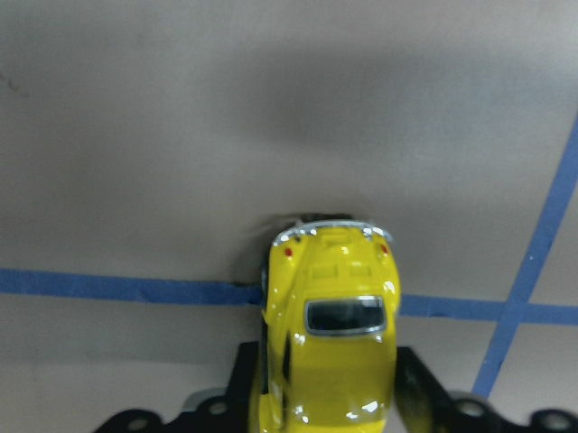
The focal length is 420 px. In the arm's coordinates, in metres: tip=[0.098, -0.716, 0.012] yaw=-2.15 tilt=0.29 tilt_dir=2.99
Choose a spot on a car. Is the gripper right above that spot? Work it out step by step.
Car: pixel (330, 279)
Where the gripper would land: (316, 340)
Offset right in the image ≈ 0.000 m
Offset up in the image ≈ 0.048 m
Image right, in the arm's axes = (cos(yaw), sin(yaw)) = (cos(-2.15), sin(-2.15)) = (-0.547, -0.837)
Image up, in the arm's axes = (-sin(yaw), cos(yaw)) = (0.837, -0.547)
Move = offset right × image right + offset up × image up = 0.000 × (-0.547, -0.837) + 0.048 × (0.837, -0.547) = (0.040, -0.026) m
Goal = tip + move = (0.098, -0.716) + (0.040, -0.026) = (0.138, -0.742) m
Distance to move = √(0.040² + (-0.026)²) = 0.048 m
Lined up (within 0.02 m)? 0.048 ≥ 0.02, so no
